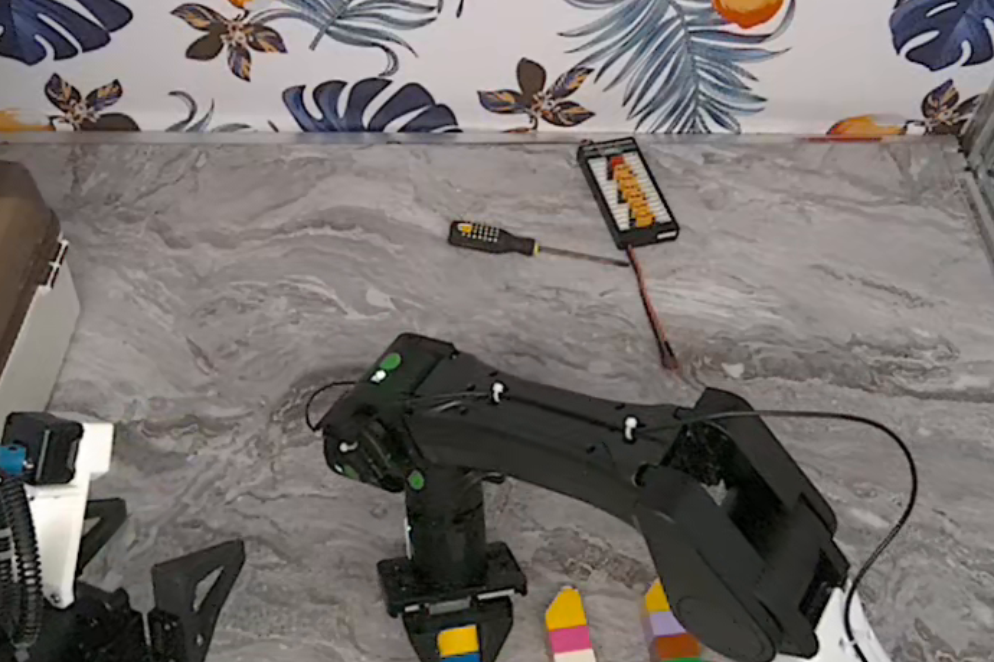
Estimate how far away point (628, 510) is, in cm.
56.0
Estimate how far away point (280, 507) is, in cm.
95.3
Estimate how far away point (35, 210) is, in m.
0.942
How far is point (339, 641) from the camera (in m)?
0.878
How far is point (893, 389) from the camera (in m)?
1.028
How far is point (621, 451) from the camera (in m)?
0.597
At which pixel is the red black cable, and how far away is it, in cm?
(640, 272), 111.1 cm
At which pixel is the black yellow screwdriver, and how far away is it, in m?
(461, 230), 1.117 m
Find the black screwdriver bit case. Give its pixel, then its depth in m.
(637, 209), 1.148 m
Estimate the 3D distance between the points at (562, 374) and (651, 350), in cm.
9.4
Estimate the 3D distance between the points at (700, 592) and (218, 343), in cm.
60.7
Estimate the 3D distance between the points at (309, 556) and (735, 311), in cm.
49.0
